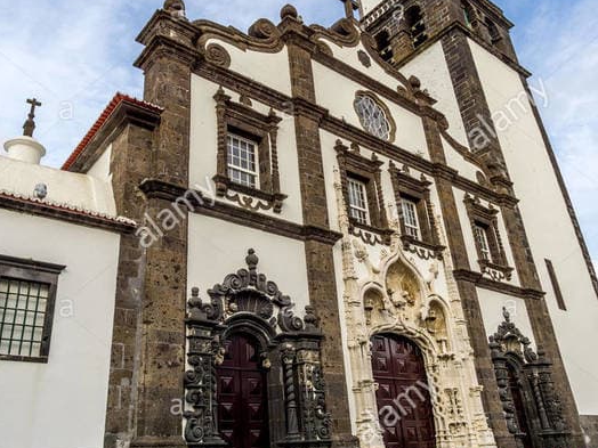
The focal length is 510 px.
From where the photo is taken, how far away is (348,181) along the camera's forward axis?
15947 millimetres

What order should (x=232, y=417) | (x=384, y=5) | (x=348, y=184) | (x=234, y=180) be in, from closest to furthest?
(x=232, y=417) < (x=234, y=180) < (x=348, y=184) < (x=384, y=5)

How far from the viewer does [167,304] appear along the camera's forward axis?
32.7 ft

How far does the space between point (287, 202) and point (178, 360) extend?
539cm

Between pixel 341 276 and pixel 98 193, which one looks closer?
pixel 98 193

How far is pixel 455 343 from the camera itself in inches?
607

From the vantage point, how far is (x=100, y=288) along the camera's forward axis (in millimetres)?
9576

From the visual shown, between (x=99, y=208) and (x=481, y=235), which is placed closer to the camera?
(x=99, y=208)

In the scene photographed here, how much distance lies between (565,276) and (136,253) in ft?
63.8

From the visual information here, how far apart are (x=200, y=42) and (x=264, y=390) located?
30.0 ft

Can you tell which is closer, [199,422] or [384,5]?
[199,422]

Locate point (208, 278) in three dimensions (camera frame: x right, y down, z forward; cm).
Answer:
(-200, 121, 1095)

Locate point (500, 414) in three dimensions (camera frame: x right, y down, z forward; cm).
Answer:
(604, 576, 1531)

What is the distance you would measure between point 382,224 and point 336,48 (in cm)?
668

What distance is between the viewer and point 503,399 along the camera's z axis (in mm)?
16000

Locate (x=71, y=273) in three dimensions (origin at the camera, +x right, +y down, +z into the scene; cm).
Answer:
(-435, 94, 938)

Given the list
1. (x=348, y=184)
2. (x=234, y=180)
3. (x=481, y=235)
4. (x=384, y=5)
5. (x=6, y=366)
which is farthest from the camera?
(x=384, y=5)

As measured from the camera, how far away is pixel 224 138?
1273 cm

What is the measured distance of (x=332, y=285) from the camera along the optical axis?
42.9ft

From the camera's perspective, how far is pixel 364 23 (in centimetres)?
3122

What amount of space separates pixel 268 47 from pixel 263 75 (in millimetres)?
1149

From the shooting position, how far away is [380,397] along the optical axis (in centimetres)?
1332

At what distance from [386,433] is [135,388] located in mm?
7146
